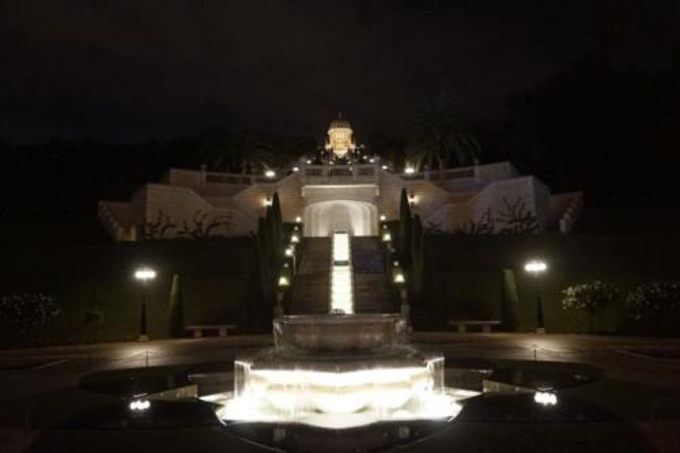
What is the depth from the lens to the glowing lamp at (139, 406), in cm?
1041.4
